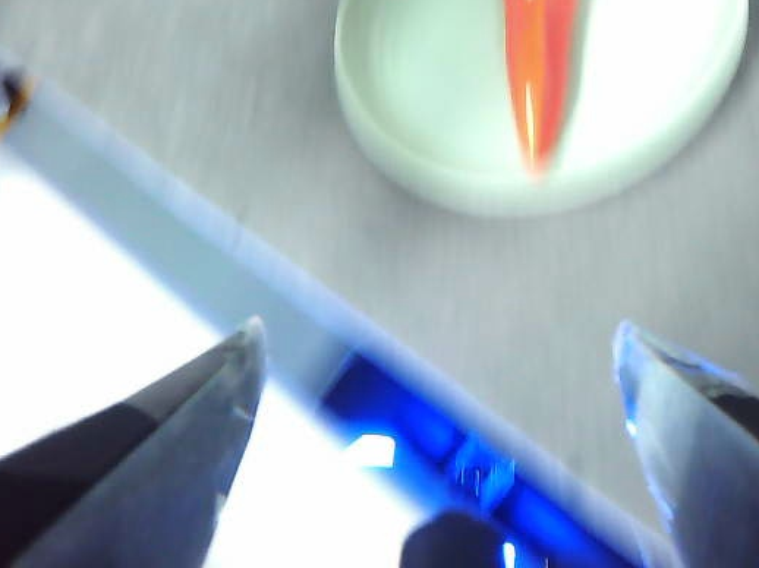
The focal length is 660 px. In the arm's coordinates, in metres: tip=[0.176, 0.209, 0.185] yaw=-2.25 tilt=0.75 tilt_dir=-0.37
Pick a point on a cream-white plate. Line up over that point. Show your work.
Cream-white plate: pixel (424, 95)
Going straight down, the gripper lands at: (548, 400)
Offset right in the picture ≈ -0.057 m
Offset up in the picture ≈ 0.156 m
Picture right, in the arm's axes = (cos(yaw), sin(yaw)) = (cos(-2.25), sin(-2.25)) = (-0.628, -0.778)
Picture up, in the arm's axes = (-sin(yaw), cos(yaw)) = (0.778, -0.628)
Move = offset right * picture right + offset up * picture up = -0.057 * (-0.628, -0.778) + 0.156 * (0.778, -0.628) = (0.157, -0.054) m
Target = tip + move = (0.176, 0.209) + (0.157, -0.054) = (0.333, 0.155) m
Distance to move = sqrt(0.157^2 + (-0.054)^2) = 0.166 m
Lined up before moving (within 0.02 m)? 0.166 >= 0.02, so no
